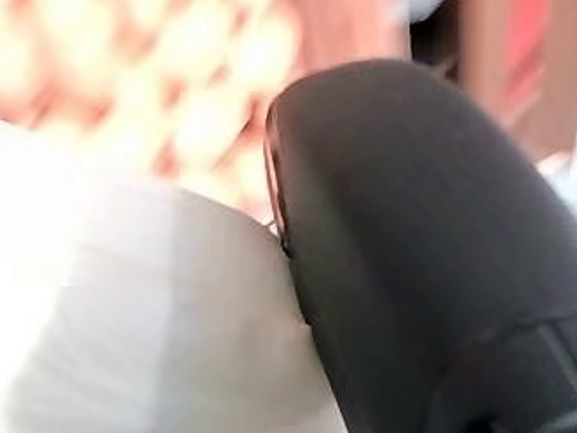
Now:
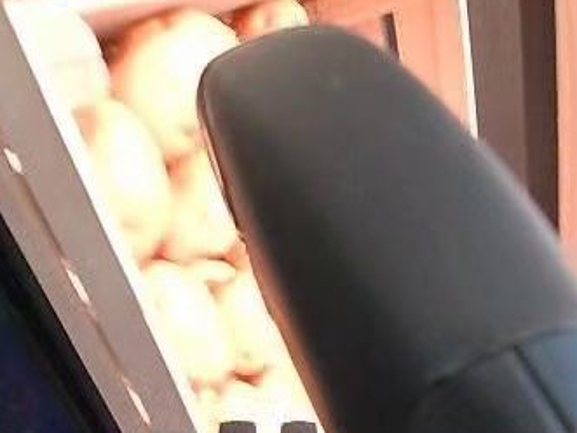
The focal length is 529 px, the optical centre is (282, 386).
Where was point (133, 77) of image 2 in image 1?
out of view
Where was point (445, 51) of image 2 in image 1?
out of view
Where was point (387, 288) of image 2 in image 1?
moved
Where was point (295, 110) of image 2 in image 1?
moved
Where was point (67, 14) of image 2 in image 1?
out of view
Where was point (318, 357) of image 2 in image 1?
on the gripper
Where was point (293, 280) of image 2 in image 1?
on the gripper
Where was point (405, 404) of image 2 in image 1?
on the gripper
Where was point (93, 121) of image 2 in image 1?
out of view
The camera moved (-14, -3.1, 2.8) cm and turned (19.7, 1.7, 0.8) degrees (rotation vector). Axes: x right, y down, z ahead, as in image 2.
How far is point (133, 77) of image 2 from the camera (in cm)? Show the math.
Same point in image 1: out of view, so can't triangulate
Estimated depth ≈ 28.2 cm
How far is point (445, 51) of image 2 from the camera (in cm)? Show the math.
Same point in image 1: out of view, so can't triangulate
Estimated depth ≈ 44.3 cm
